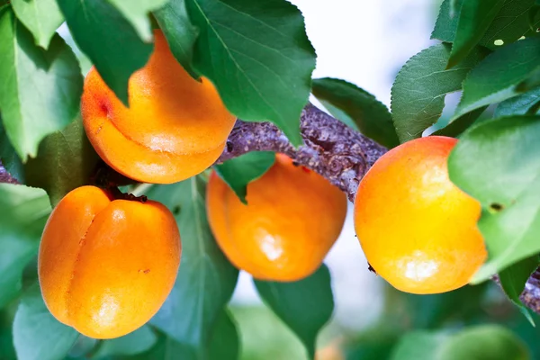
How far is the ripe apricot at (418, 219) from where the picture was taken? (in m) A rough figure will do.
about 0.31 m
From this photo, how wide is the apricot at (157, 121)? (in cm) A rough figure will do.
about 5 cm
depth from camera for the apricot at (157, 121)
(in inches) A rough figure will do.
about 13 in
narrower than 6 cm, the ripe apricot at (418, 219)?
yes
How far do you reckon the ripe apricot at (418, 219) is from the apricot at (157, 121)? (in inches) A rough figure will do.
about 3 in
